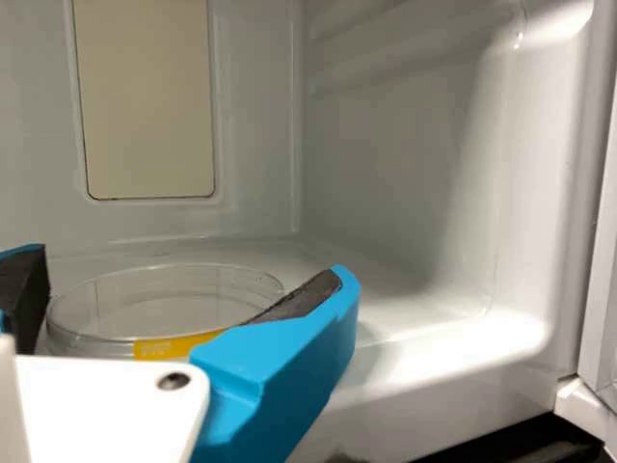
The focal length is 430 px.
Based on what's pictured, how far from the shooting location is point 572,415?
17.6 cm

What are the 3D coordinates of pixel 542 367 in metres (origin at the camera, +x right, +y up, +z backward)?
(0.093, -0.054, -0.174)

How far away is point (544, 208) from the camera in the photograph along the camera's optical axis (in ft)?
0.575

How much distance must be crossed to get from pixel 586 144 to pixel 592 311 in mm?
64

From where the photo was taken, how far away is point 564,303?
17.4cm

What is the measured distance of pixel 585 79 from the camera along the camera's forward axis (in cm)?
15.9

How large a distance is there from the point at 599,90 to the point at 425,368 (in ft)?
0.393

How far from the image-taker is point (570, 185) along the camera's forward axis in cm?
16.7

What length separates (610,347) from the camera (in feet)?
0.550

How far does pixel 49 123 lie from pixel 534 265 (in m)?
0.315

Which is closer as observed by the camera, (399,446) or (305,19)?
(399,446)

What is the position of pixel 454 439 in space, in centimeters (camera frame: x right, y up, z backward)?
(5.5, -7.8, -16.5)

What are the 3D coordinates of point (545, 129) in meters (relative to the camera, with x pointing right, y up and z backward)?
(0.093, 0.040, -0.172)

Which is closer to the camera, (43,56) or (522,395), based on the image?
(522,395)

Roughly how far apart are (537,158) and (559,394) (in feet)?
0.318

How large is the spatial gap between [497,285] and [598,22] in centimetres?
10.9

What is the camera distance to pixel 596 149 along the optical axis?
0.163 metres

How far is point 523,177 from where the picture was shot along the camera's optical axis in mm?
182

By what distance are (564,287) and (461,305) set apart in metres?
0.049

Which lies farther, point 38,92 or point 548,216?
point 38,92

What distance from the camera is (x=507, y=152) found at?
189mm
